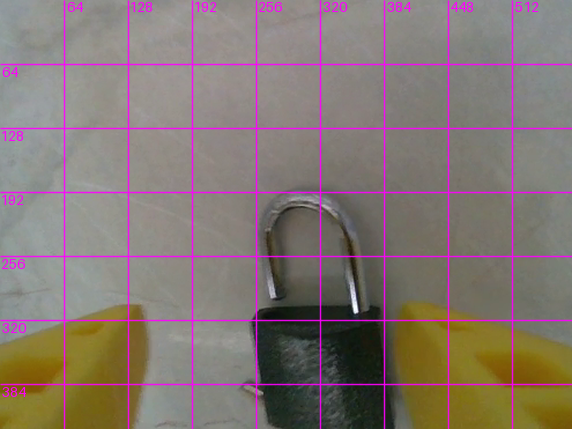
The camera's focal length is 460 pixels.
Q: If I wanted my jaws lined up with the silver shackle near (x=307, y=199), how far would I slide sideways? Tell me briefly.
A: 0.9 cm right, more or less.
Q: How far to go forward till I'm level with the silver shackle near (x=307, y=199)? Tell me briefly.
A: That'd be 2.8 cm.
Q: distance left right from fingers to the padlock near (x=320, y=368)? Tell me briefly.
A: I'd say 1.1 cm right.
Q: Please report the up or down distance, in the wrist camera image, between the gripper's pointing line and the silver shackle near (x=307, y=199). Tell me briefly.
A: Go 1.4 cm up.
